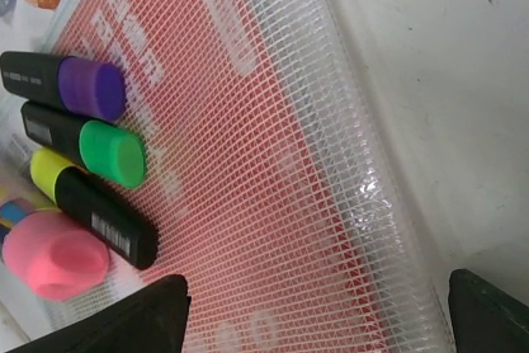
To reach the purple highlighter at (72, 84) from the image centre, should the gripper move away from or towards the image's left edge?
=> towards
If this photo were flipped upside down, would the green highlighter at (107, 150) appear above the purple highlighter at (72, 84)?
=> yes
